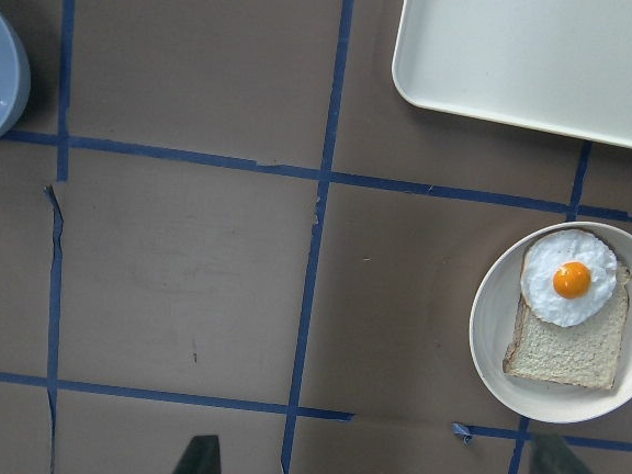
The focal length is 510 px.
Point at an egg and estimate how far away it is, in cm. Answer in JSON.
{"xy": [567, 274], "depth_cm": 46.5}
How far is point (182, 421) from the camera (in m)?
0.519
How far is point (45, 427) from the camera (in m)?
0.516
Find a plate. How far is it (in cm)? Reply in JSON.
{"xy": [537, 399], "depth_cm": 51.0}
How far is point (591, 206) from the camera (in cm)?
48.9
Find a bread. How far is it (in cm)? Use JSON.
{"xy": [577, 356], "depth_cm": 49.6}
